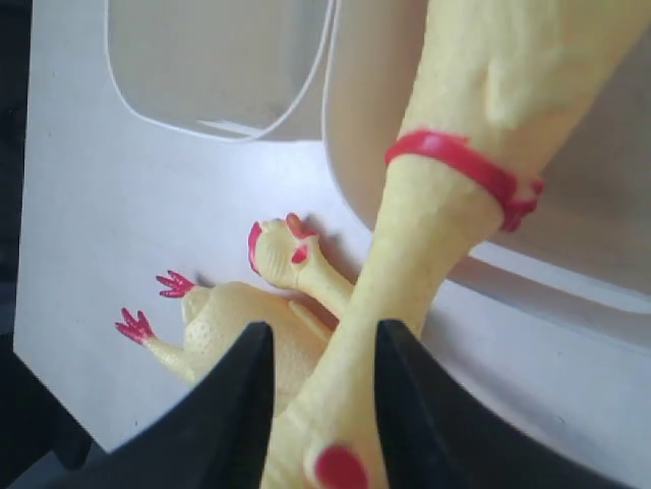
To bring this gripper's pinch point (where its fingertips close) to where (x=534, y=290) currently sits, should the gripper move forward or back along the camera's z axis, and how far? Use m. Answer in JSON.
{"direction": "forward", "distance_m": 0.044}

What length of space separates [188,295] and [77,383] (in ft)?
1.371

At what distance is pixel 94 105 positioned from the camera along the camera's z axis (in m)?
0.621

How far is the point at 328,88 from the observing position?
200 millimetres

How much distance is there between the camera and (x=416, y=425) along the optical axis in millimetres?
78

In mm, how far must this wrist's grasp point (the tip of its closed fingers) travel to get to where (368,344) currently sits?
52

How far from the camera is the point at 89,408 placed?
661 millimetres

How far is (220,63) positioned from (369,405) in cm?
26.9

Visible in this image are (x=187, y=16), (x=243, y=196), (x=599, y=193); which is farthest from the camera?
(x=243, y=196)

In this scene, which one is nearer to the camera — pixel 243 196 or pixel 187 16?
pixel 187 16

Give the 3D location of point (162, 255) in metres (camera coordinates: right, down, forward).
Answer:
(-0.173, 0.034, 0.538)

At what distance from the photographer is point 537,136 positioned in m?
0.175

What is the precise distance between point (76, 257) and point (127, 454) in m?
0.674

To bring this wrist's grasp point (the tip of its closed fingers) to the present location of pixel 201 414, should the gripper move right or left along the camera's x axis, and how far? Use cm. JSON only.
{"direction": "left", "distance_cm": 1.8}

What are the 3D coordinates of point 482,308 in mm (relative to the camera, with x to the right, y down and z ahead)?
(98, 53, 312)

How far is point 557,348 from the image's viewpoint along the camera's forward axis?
0.937ft

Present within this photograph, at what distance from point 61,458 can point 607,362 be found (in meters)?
1.077

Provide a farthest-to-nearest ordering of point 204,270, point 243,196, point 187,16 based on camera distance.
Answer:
point 204,270, point 243,196, point 187,16

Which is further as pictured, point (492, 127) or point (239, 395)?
point (492, 127)

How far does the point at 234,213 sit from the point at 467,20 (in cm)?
32.0

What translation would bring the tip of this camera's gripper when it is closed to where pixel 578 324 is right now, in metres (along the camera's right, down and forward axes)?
(0.075, -0.002, 0.029)

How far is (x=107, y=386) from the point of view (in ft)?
2.060

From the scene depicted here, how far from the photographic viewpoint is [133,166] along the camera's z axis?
56.7 cm

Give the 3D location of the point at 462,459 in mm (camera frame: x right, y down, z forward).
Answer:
(18, 30, 64)

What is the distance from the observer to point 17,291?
0.812m

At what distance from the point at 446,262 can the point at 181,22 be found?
25.8 centimetres

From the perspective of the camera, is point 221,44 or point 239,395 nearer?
point 239,395
